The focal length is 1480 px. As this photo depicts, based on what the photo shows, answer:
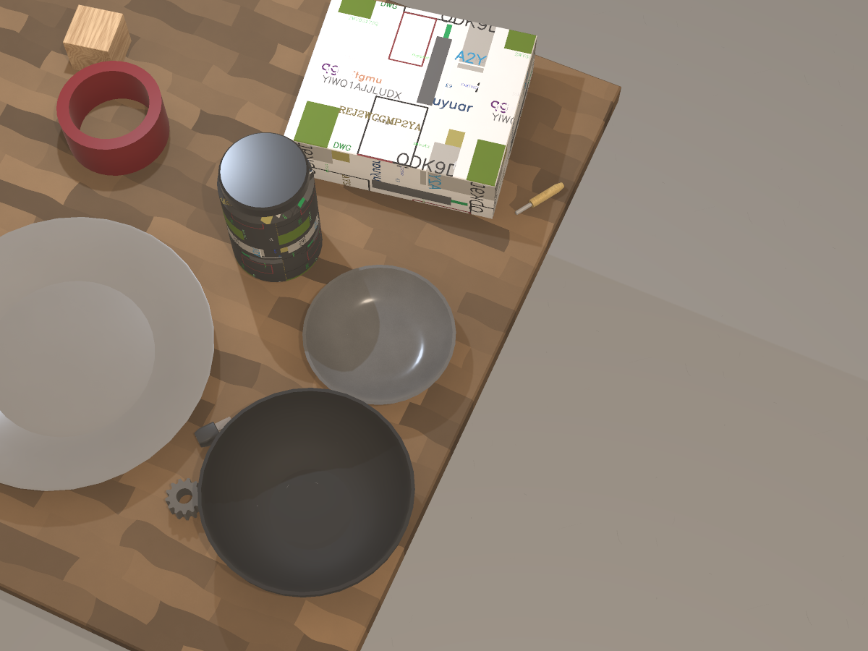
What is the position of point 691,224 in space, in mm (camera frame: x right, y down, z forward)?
(406, -160, 2332)

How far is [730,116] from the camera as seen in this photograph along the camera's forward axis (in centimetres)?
241.6

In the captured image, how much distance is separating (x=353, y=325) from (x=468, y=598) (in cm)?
83.6

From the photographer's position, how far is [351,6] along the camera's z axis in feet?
4.677

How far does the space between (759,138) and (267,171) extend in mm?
1331

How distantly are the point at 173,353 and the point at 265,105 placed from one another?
0.913ft

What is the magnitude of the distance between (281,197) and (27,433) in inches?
12.28

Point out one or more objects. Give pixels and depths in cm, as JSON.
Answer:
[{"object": "jar", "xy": [270, 206], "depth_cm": 124.8}, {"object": "cube", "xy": [96, 37], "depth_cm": 143.0}]

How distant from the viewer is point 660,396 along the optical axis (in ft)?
7.254

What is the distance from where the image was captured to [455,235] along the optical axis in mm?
1394

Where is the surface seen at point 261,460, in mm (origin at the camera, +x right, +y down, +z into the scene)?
(-151, 118, 1287)

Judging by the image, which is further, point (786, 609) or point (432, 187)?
point (786, 609)

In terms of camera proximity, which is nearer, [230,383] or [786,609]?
[230,383]

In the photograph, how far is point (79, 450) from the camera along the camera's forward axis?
1.294m

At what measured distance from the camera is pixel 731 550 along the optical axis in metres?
2.113

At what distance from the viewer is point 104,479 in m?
1.267

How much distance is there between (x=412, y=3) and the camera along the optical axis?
2.504m

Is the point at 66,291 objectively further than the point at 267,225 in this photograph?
Yes
